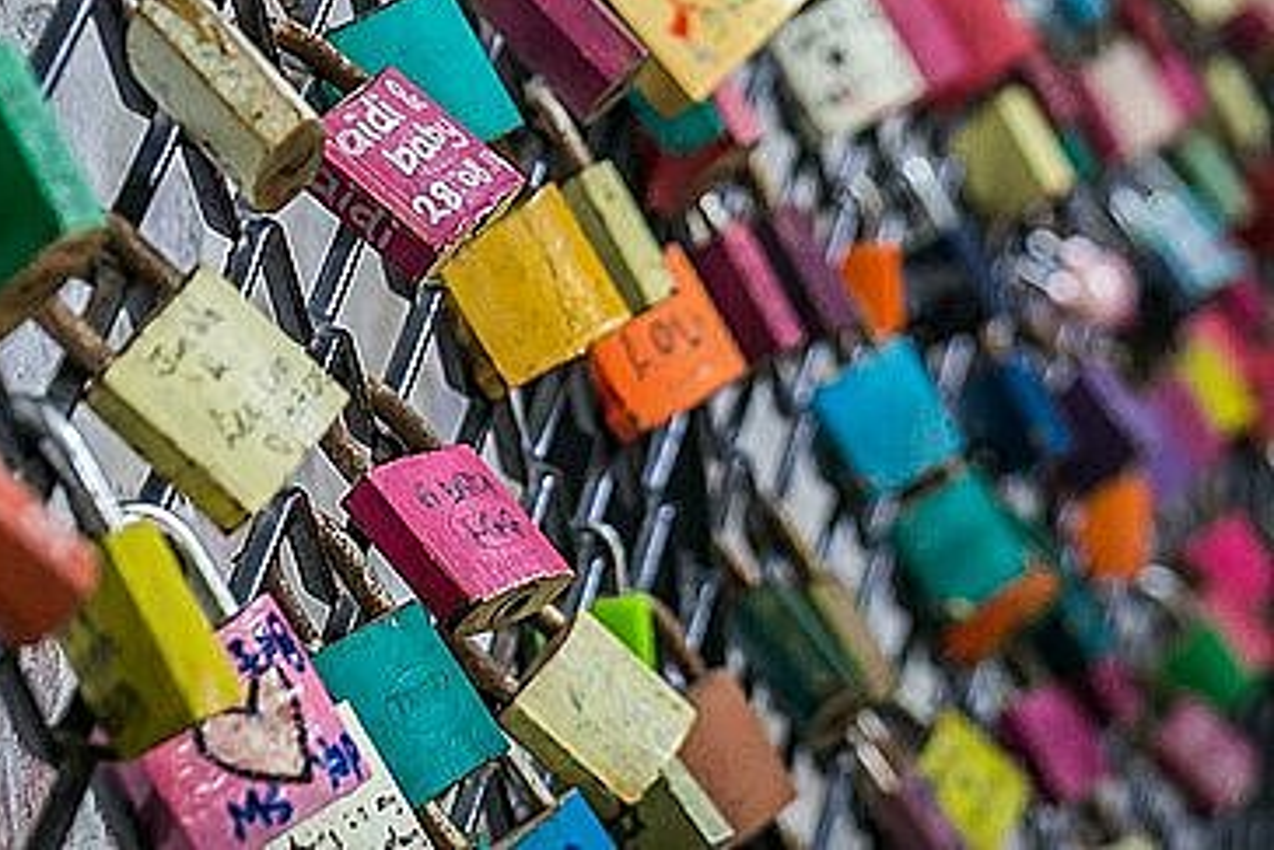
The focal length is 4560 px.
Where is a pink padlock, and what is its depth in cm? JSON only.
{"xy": [446, 522], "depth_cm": 78.9}
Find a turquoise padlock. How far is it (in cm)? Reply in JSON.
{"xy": [428, 43], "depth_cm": 81.4}
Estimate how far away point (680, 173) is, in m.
0.929
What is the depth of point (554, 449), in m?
0.934
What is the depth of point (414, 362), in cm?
87.1
